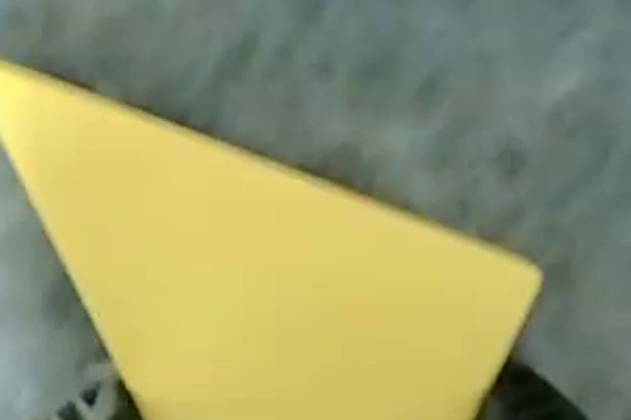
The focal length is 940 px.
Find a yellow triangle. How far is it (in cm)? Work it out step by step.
Location: (310, 337)
Edge pixels: (138, 400), (465, 237)
Size in the image = √((465 - 138)² + (400 - 237)²) = 365 px
Actual size ≈ 4.7 cm
Distance from the camera = focal length · actual size / size in the image = 940 · 4.7 / 365 = 12.1 cm
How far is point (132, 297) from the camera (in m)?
0.12
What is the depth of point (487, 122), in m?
0.12
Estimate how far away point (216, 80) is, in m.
0.12
